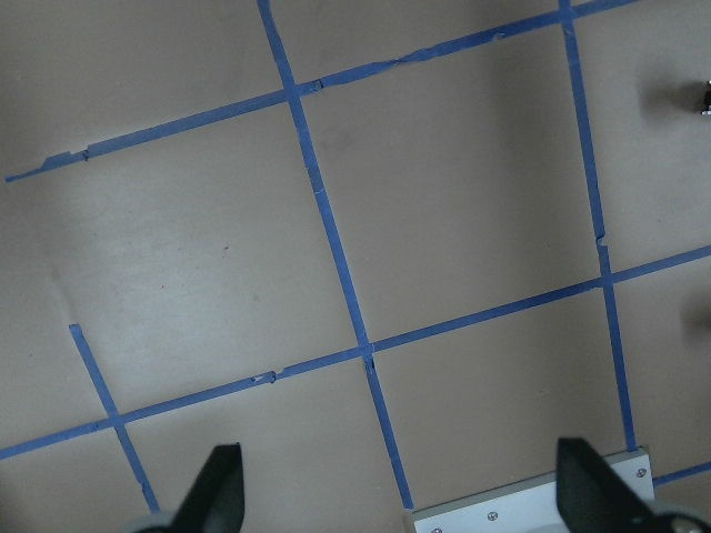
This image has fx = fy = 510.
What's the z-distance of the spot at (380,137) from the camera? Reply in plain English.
It's 44.4 centimetres away.

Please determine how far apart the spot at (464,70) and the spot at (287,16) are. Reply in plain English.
Approximately 15.3 centimetres.

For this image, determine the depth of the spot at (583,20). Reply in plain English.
It's about 43.2 centimetres away.

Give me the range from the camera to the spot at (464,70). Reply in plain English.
43.5 centimetres from the camera.

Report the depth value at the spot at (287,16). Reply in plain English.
It's 41.5 centimetres away.

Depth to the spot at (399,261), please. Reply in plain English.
It's roughly 47.3 centimetres from the lens.

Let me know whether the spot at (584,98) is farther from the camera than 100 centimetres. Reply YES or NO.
NO

